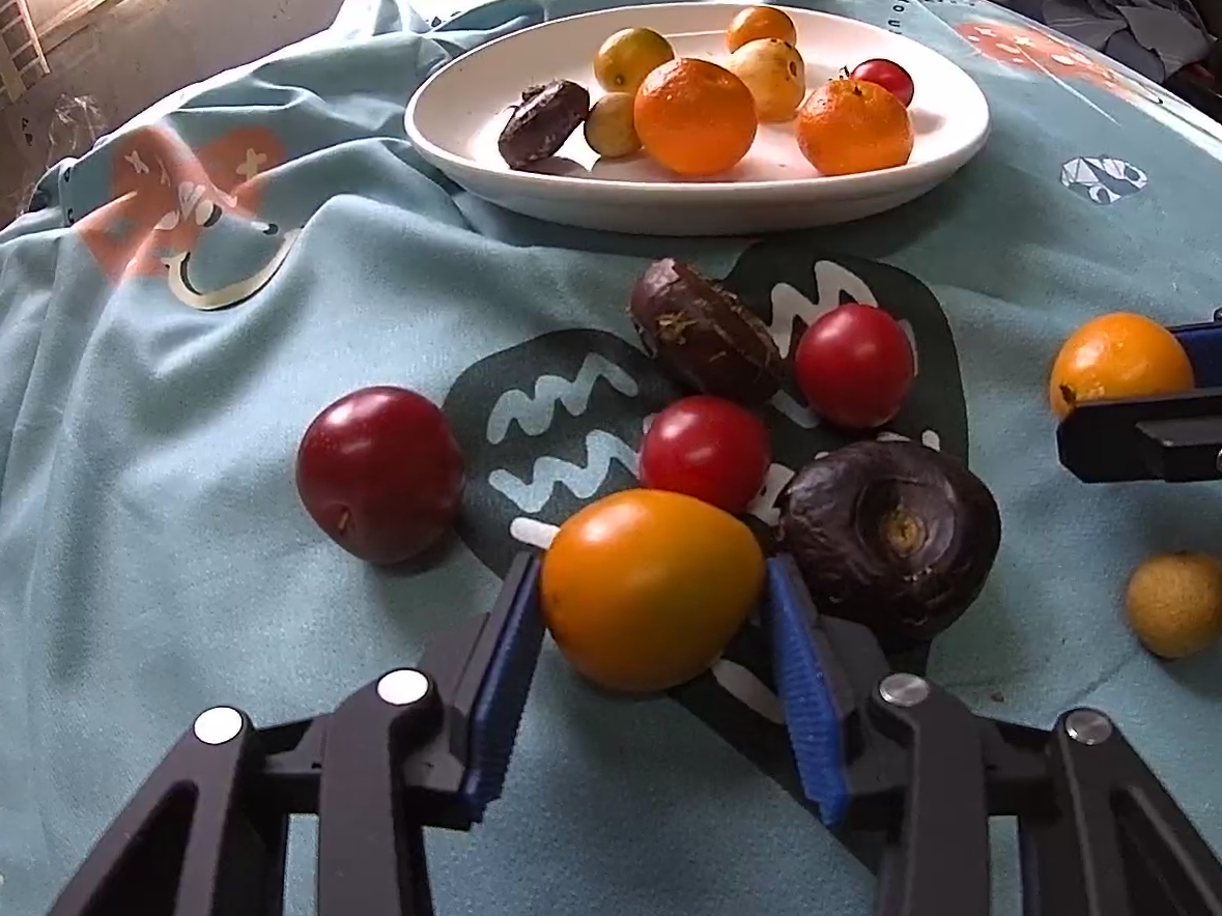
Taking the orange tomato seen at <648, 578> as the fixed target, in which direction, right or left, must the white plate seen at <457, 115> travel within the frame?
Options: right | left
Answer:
right
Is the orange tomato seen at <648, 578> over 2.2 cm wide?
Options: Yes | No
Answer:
Yes
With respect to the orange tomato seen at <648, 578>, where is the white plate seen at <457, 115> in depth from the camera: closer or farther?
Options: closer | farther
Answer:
farther
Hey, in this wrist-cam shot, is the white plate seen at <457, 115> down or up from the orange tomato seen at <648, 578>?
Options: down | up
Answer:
up
